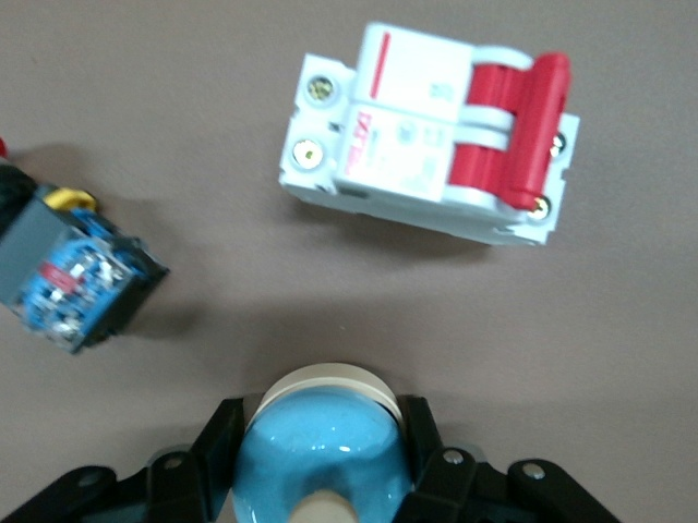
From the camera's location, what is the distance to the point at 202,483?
11.0cm

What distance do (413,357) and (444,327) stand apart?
0.052 feet

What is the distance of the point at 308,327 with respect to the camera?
0.512 ft

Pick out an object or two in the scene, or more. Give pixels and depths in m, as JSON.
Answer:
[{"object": "breaker", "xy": [432, 137], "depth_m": 0.090}, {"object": "blue bell", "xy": [321, 452], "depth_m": 0.122}]

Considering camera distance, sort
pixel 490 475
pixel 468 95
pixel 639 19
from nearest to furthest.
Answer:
pixel 468 95, pixel 490 475, pixel 639 19

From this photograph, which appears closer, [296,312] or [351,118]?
[351,118]

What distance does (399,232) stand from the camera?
0.507 ft

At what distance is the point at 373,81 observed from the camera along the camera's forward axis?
90 mm

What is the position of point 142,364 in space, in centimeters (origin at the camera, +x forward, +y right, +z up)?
(15.6, -7.8, -3.8)

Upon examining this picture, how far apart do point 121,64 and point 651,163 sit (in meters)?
0.199

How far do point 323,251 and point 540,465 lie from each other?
9.4cm

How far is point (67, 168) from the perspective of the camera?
0.509ft

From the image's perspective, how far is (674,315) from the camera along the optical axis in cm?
15.6

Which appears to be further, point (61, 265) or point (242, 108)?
point (242, 108)

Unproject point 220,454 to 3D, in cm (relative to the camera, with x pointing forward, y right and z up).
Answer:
(12.7, -4.0, -5.8)

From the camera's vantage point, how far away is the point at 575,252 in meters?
0.155

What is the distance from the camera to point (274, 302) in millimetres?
156

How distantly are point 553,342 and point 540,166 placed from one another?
95 millimetres
